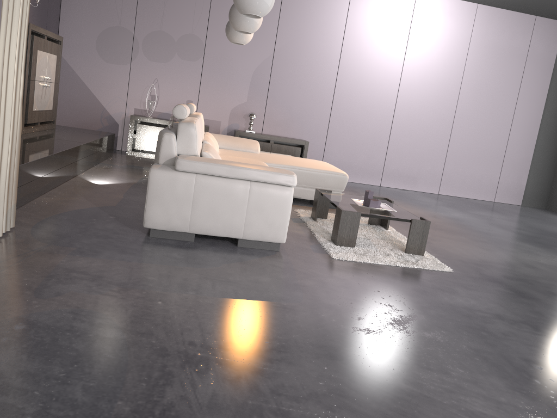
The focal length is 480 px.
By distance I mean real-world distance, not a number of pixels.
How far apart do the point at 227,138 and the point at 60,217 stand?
8.51 ft

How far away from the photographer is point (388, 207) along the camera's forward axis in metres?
3.93

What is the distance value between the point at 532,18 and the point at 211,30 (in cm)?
498

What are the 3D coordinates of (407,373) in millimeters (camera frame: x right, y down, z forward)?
(500, 727, 1866)

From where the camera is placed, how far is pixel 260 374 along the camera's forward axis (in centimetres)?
169

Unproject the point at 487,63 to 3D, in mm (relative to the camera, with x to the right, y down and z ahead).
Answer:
(3278, -1912, 7571)

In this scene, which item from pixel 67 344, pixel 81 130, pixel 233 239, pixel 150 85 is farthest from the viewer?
pixel 150 85

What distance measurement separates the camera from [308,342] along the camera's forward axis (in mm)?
1989

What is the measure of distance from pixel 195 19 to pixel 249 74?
3.51ft

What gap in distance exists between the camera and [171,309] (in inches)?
82.2

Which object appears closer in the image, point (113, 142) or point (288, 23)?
point (113, 142)

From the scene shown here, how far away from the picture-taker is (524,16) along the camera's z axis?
752cm

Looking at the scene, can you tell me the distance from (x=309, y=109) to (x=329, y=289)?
16.3 feet

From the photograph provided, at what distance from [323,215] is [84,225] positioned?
2.12 metres

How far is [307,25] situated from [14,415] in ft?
21.7

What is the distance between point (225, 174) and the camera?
3.05 m

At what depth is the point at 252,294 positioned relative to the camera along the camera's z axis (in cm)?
241

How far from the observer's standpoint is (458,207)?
667 centimetres

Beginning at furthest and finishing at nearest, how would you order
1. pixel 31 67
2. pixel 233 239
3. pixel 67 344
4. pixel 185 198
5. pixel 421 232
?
pixel 31 67 > pixel 421 232 > pixel 233 239 > pixel 185 198 > pixel 67 344

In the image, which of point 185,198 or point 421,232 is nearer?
point 185,198

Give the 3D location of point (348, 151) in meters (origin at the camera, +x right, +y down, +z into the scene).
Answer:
(1.10, -0.52, 7.50)

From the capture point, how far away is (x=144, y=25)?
6790 mm

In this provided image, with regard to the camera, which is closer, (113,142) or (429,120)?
(113,142)
